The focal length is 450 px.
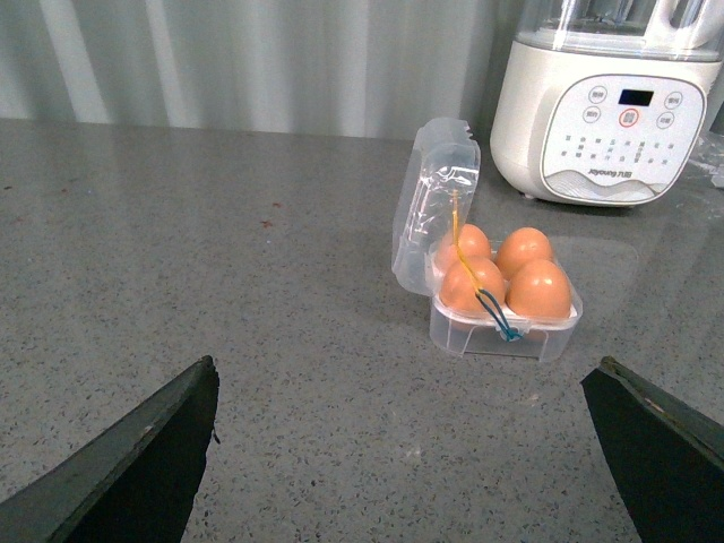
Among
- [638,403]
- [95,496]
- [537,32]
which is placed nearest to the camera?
[95,496]

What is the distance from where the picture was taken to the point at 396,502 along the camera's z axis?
21.8 cm

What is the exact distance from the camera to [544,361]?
307 mm

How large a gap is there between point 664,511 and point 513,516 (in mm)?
155

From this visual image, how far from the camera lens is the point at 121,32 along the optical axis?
68.0 cm

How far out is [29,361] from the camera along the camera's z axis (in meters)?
0.28

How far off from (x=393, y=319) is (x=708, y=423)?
263 millimetres

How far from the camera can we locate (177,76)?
0.71 meters

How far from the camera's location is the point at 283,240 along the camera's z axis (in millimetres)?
436

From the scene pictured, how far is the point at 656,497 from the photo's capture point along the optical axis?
0.08 meters

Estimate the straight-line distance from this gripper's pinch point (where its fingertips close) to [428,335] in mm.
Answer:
226

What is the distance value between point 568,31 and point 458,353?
381 millimetres

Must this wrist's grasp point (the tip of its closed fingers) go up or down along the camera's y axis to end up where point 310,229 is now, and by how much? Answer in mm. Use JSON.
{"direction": "up", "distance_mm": 71}

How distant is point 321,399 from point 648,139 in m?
0.43

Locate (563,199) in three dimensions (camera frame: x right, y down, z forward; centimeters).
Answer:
(23.2, -9.0, 51.5)

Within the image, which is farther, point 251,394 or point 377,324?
point 377,324

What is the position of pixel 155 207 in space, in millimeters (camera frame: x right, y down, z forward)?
(-222, -76, 486)

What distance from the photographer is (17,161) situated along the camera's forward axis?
58.7 centimetres

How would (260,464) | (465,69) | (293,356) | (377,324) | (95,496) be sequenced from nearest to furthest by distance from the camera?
(95,496) < (260,464) < (293,356) < (377,324) < (465,69)

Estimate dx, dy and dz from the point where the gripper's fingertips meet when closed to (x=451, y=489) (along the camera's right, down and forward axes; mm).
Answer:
(37, 84, 124)

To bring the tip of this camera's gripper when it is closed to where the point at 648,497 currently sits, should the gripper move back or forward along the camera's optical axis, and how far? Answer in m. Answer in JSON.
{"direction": "back", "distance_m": 0.019}

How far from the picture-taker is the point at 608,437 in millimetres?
93

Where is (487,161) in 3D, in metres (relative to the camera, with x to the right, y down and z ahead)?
(0.191, -0.178, 0.683)

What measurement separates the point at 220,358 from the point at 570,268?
0.32 meters

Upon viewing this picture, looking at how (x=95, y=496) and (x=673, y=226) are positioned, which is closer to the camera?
(x=95, y=496)

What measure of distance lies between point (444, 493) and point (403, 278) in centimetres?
13.2

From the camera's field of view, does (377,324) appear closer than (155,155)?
Yes
